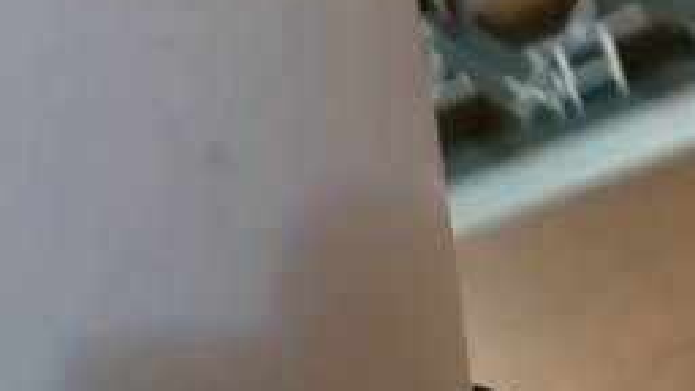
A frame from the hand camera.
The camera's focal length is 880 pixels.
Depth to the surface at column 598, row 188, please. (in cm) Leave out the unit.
36.1
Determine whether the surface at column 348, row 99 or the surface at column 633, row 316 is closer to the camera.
surface at column 348, row 99
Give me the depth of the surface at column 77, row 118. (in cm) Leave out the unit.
7.5
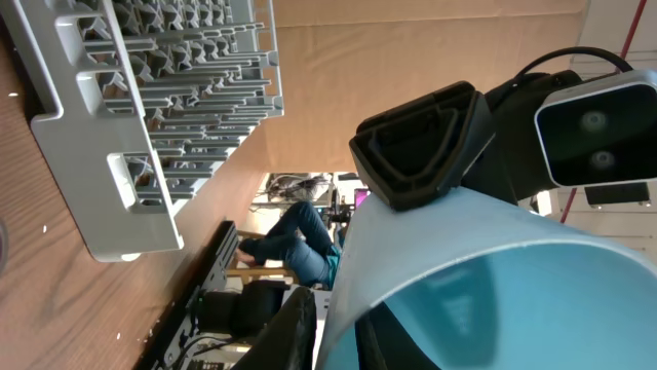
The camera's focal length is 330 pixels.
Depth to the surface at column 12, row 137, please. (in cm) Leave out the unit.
27.1
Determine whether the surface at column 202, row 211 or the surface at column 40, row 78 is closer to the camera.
surface at column 40, row 78
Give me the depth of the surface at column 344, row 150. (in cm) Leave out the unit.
96.2
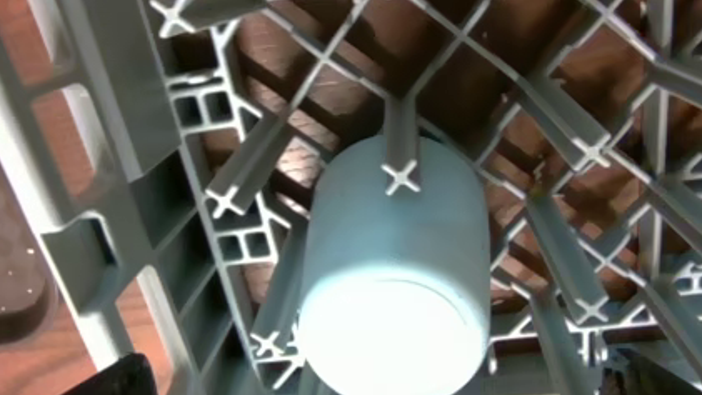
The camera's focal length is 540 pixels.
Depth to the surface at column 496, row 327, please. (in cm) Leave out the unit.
26.7
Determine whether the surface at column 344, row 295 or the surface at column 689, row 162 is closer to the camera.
surface at column 344, row 295
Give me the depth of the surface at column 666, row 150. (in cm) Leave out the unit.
22.6
